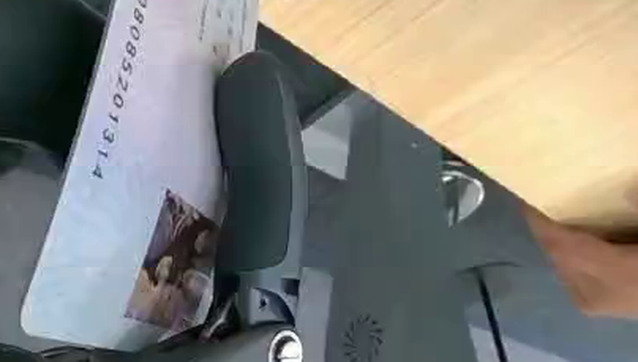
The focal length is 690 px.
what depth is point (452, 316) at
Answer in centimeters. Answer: 131.6 cm
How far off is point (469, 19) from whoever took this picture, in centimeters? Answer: 28.2 cm
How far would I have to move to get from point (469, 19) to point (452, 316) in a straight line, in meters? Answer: 1.098 m
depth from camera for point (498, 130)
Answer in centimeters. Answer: 34.5 cm
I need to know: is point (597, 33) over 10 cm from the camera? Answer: yes
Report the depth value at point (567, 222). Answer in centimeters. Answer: 43.2 cm
